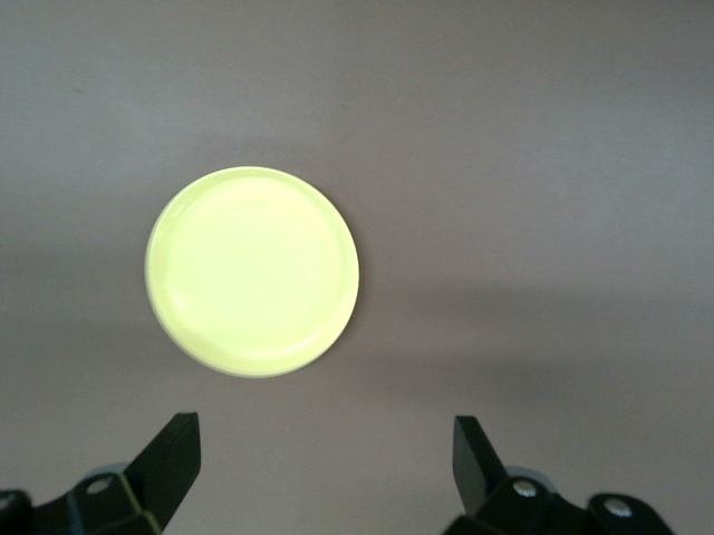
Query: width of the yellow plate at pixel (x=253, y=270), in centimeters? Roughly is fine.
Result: Approximately 19 cm
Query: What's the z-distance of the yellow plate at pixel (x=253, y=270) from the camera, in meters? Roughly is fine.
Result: Approximately 0.39 m
